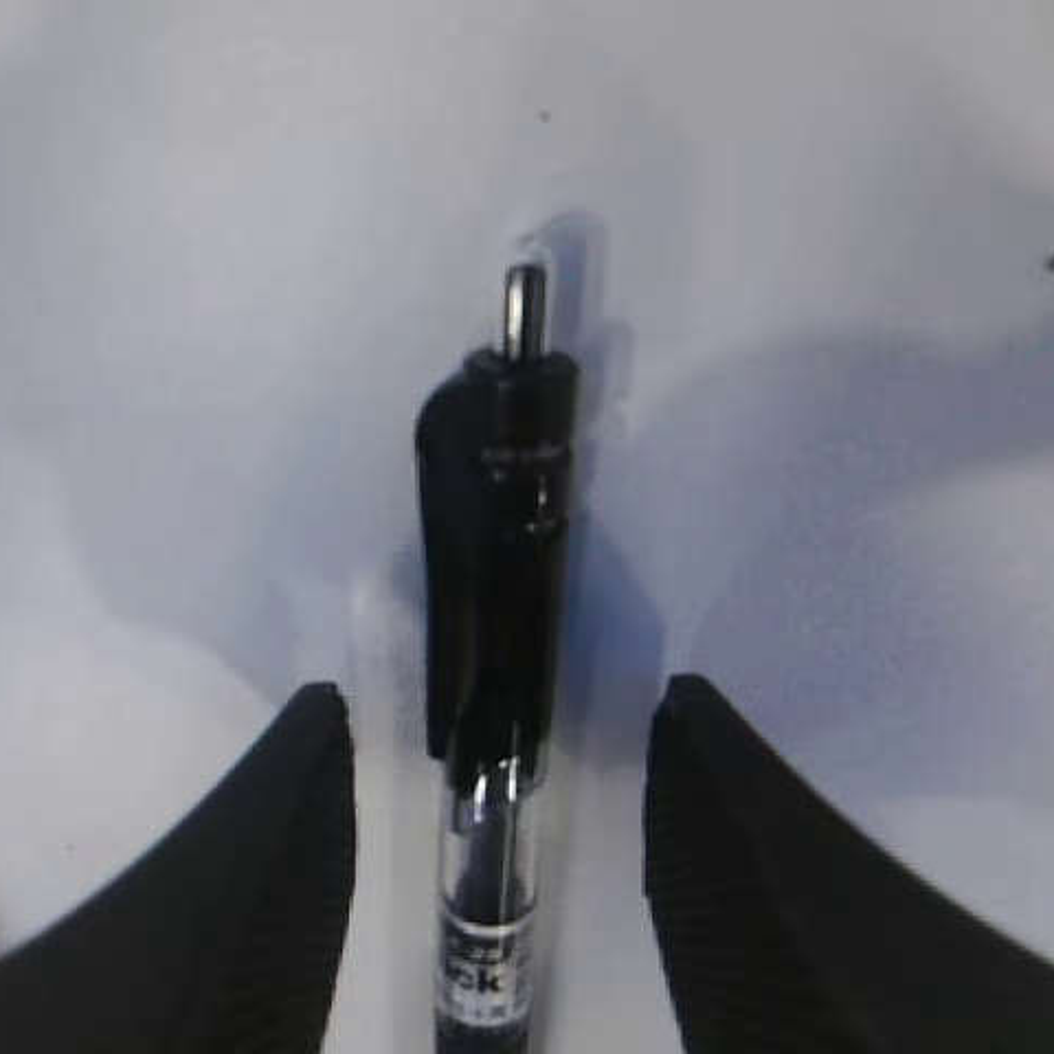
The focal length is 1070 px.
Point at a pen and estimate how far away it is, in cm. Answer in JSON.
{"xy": [495, 427], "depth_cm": 10.4}
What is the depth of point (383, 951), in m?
0.142
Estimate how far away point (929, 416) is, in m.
0.109
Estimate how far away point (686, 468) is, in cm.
11.3
